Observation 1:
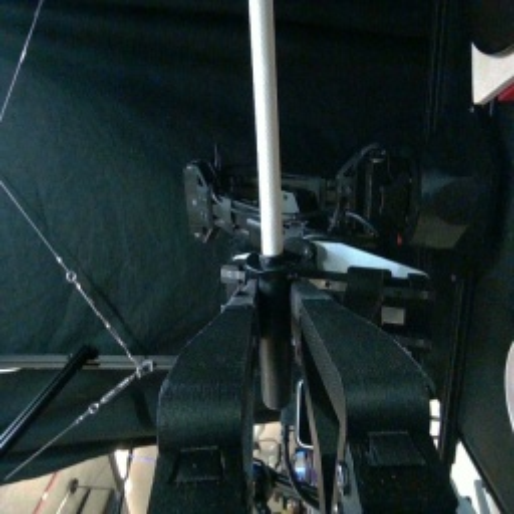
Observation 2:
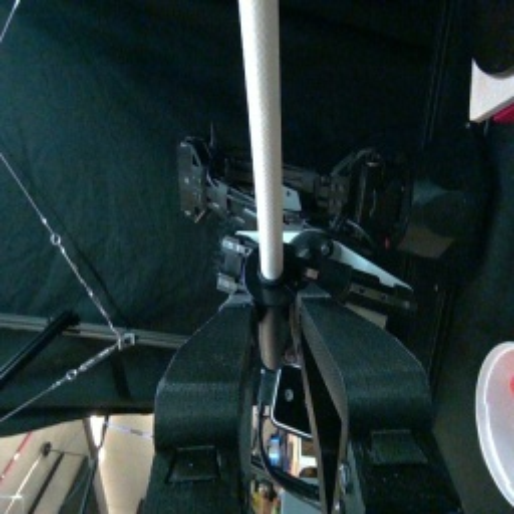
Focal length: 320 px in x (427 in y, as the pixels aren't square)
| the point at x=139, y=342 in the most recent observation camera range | 64.6 centimeters. |
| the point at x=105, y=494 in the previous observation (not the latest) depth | 256.5 centimeters. |
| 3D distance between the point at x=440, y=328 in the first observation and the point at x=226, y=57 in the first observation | 50.8 centimeters. |
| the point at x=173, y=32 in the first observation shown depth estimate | 57.5 centimeters. |
